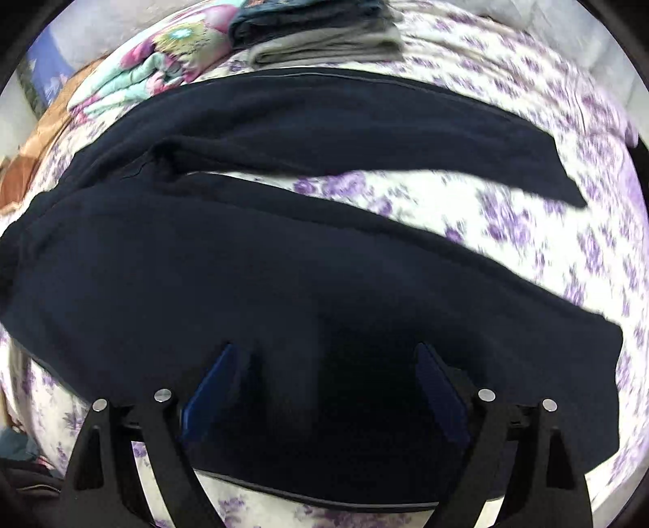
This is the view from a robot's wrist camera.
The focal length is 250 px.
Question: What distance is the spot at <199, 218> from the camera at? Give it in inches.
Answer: 6.0 in.

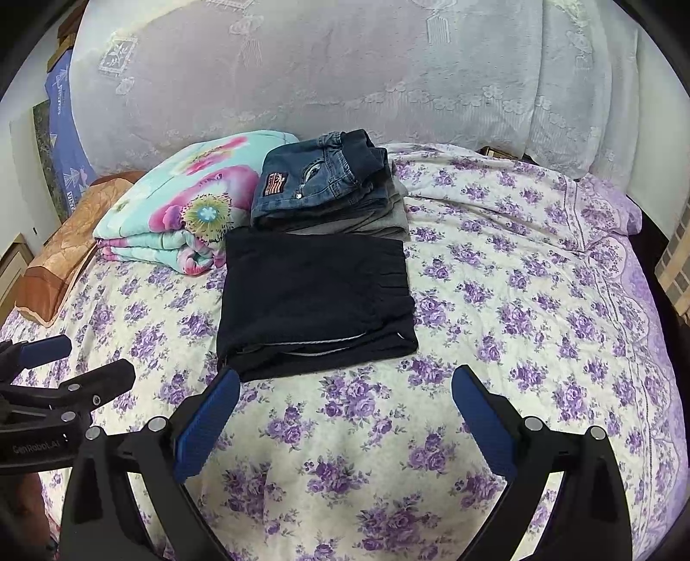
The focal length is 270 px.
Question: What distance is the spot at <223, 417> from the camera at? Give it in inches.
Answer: 3.6 in.

